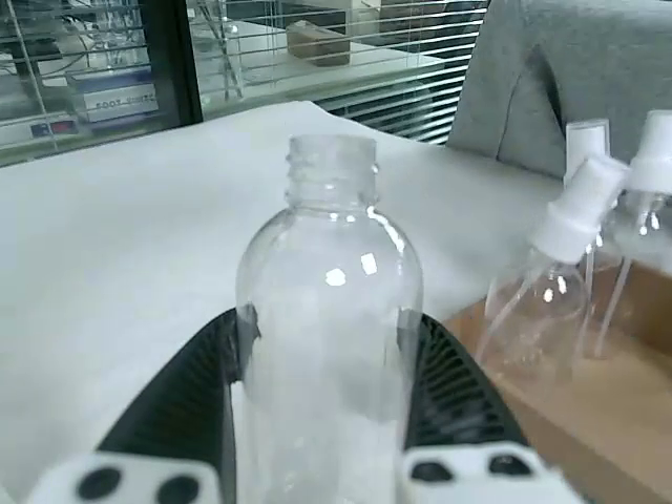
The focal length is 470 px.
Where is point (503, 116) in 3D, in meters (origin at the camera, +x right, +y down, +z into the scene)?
(0.168, -0.145, 0.505)

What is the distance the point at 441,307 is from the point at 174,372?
270 millimetres

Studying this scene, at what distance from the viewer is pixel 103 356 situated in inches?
11.83

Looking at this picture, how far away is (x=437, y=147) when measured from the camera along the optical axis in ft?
2.023

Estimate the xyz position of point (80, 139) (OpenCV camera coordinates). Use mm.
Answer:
(-457, -195, 821)

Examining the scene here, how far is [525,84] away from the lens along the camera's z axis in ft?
1.528

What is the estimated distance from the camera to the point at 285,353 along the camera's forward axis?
11.7cm

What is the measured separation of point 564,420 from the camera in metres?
0.259

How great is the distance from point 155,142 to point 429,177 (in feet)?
1.178

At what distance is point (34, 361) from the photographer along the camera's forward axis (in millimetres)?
295

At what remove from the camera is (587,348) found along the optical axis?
0.297m

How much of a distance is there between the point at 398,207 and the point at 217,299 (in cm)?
21.2

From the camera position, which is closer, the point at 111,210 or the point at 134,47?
the point at 111,210

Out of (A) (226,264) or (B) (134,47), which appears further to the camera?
(B) (134,47)

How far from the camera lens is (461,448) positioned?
7.9 cm

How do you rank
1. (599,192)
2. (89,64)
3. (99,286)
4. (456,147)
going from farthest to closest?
(89,64), (456,147), (99,286), (599,192)

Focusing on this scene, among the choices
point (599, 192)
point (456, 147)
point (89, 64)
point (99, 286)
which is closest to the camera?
point (599, 192)

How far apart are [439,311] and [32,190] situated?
17.29 inches

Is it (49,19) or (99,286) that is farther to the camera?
(49,19)

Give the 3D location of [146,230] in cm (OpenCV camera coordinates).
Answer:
(-18.1, -2.0, 43.2)

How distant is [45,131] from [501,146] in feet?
2.387

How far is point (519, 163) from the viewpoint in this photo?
0.519 meters

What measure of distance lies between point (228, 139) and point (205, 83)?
1.065ft
